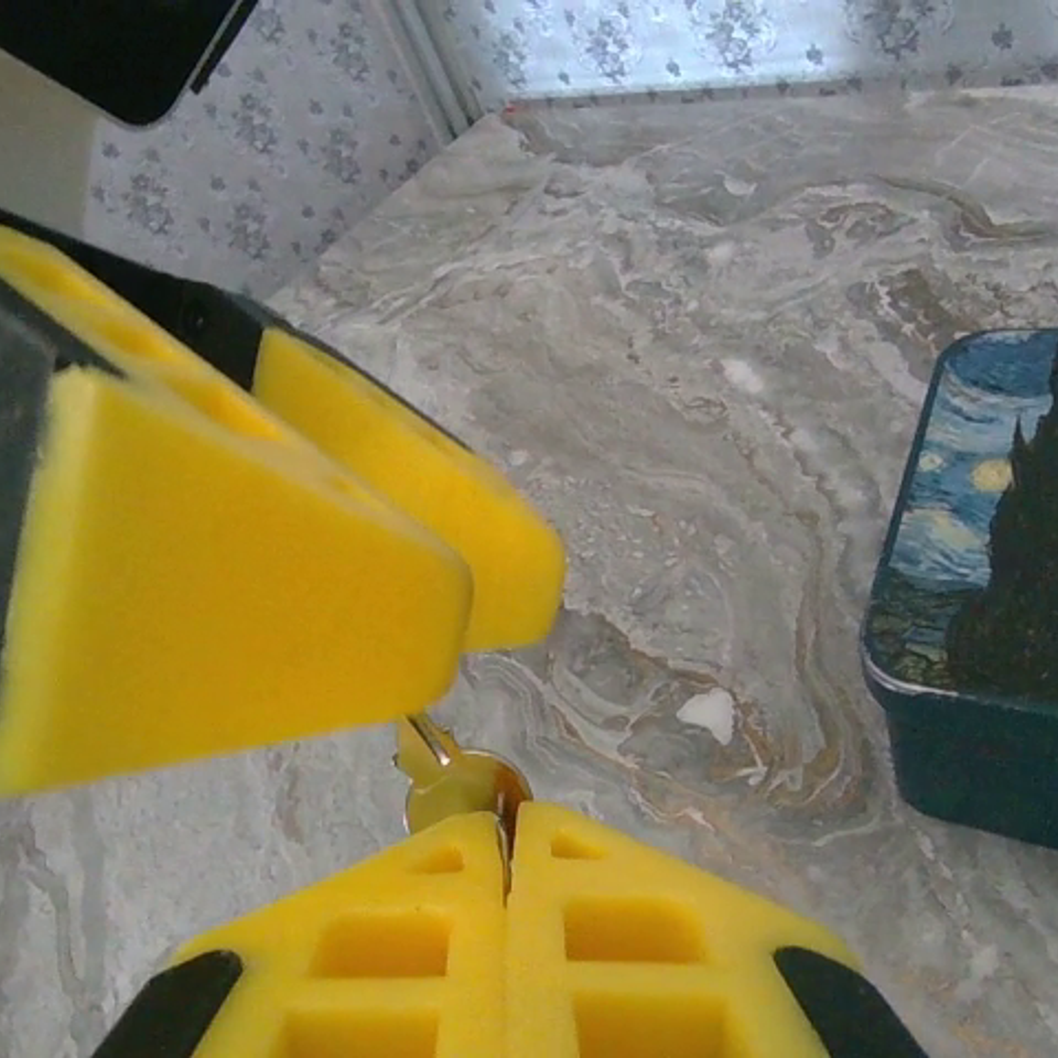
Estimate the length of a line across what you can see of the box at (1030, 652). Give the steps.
Physical size ≈ 14.3 cm
Opposite edges: (1030, 331), (1030, 840)
Size in pixels = 840 - 331 = 509 px
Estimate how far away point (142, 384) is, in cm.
6.8
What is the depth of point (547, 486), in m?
0.41
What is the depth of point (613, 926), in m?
0.07
